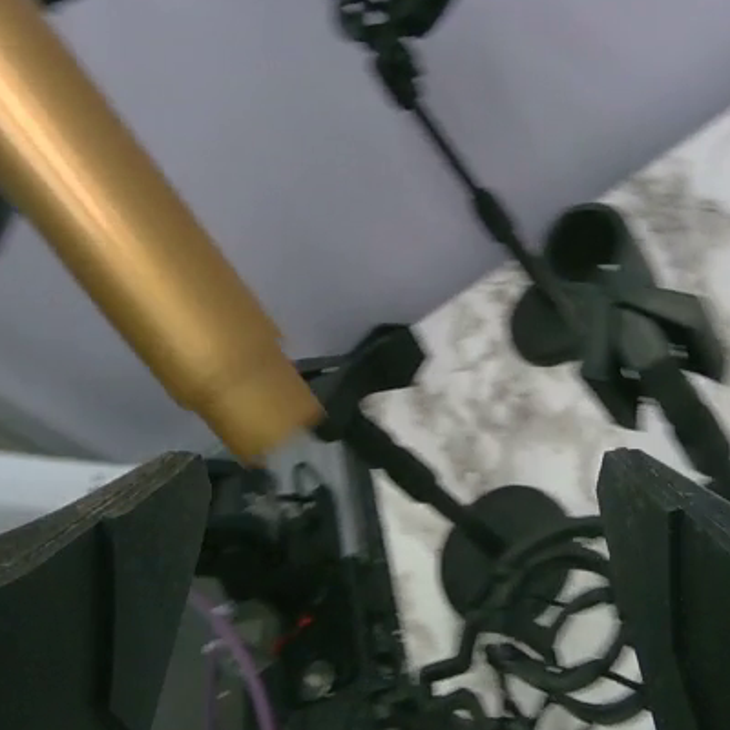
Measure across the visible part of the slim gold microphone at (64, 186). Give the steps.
Physical size: about 3.1 cm
Edges: (28, 214), (131, 135)
Apparent size = sqrt((131 - 28)^2 + (214 - 135)^2) = 130 px
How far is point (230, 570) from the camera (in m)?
0.53
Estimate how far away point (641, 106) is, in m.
0.71
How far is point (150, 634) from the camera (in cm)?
11.6
